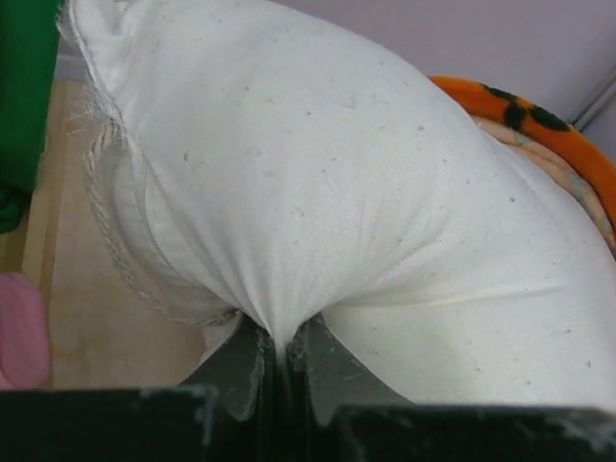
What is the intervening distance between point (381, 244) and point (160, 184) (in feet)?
0.199

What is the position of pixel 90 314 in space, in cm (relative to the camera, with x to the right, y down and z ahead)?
(-19.2, 7.4, 41.4)

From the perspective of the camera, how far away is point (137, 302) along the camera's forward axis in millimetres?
436

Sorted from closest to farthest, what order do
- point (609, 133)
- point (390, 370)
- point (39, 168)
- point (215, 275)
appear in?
point (215, 275) < point (390, 370) < point (39, 168) < point (609, 133)

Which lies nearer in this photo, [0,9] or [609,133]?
[0,9]

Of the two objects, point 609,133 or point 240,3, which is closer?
point 240,3

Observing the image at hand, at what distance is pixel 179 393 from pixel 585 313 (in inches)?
7.34

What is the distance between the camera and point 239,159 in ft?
0.407

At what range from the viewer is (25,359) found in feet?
1.022

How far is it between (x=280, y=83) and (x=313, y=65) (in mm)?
14

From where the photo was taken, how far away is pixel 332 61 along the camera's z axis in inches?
5.76

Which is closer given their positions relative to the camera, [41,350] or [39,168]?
[41,350]

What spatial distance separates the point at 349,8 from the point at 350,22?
0.023 metres

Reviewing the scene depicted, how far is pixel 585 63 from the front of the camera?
0.863m

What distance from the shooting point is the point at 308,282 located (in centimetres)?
11.5

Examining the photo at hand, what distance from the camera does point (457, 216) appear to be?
0.148m

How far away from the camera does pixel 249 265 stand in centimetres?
11.3

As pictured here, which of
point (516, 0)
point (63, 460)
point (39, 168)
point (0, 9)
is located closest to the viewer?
point (63, 460)

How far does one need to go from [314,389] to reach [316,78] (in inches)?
3.71

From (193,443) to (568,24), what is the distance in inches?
36.47

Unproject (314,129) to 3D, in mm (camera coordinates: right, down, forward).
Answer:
(2, -27, 131)

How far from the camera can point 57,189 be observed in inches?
17.98

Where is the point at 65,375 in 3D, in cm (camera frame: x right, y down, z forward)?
(-19.6, 11.7, 37.7)
